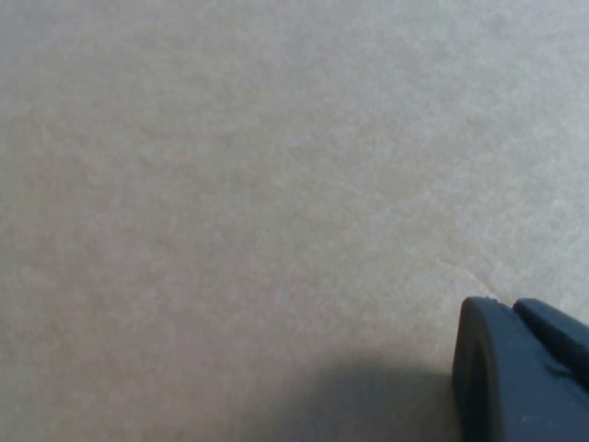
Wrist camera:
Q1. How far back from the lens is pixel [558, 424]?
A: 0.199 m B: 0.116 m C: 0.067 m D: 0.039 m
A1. C

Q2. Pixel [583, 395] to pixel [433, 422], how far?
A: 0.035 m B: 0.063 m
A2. A

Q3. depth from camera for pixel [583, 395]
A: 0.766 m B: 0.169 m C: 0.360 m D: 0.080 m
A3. D

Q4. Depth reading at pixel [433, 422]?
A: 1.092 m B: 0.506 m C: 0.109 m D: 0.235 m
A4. C

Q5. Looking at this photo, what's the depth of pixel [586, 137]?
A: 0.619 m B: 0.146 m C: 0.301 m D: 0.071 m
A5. B

